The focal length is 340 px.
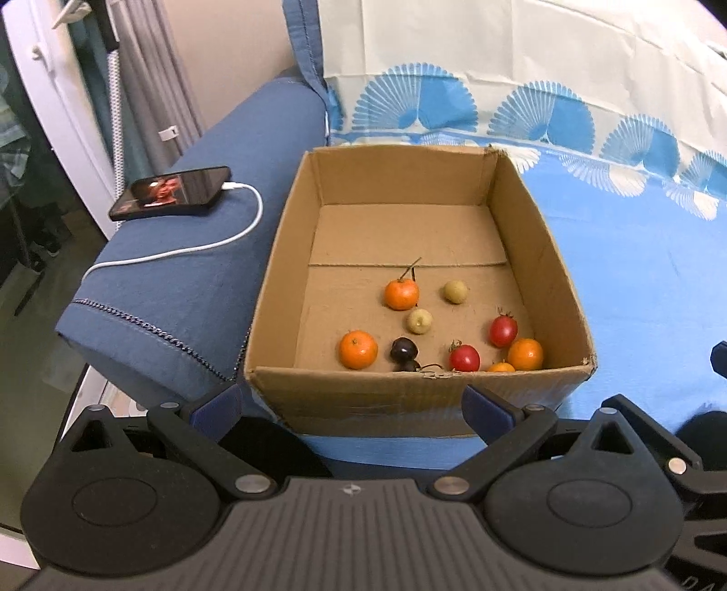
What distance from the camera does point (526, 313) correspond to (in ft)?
1.20

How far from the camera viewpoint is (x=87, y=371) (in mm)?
814

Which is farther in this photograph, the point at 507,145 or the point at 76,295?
the point at 507,145

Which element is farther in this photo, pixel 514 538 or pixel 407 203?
pixel 407 203

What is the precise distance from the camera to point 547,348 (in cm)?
30.7

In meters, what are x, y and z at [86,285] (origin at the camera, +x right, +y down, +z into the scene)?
(-0.283, -0.020, 0.274)

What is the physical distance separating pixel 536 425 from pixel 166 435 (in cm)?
10.0

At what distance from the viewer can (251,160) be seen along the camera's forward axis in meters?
0.41

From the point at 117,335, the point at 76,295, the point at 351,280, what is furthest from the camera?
the point at 351,280

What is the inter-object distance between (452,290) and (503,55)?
551 mm

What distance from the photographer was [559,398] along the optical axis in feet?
0.83

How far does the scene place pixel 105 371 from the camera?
27.7 cm

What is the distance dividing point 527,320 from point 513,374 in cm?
16.6

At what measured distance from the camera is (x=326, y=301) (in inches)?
16.08

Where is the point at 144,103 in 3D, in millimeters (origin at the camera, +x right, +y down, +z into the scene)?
(-508, -486, 596)

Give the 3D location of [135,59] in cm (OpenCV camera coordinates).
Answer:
(-49.2, -54.9, 48.7)

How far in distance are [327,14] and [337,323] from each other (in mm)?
641

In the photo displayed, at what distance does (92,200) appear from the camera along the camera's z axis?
794 millimetres

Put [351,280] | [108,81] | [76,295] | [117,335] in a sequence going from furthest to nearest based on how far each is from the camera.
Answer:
[108,81]
[351,280]
[76,295]
[117,335]

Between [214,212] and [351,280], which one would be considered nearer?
[214,212]

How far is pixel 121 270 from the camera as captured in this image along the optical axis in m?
0.28

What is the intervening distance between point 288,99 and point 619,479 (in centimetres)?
69.7

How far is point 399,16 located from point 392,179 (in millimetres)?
401
